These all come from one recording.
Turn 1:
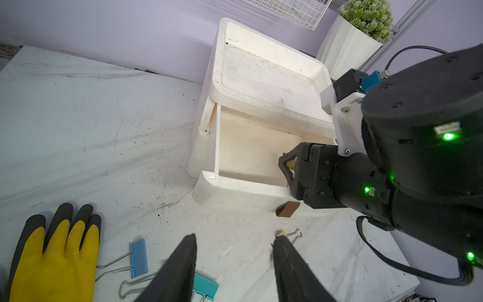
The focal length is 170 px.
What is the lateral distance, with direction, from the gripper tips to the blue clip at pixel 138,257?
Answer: Something like 0.175 m left.
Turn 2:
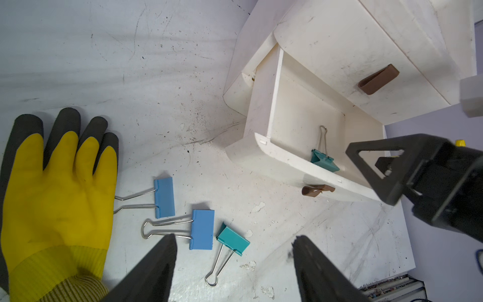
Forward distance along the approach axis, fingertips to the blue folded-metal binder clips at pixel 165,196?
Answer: About 0.124 m along the axis.
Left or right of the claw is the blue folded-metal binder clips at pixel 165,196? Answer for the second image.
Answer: I'd say left.
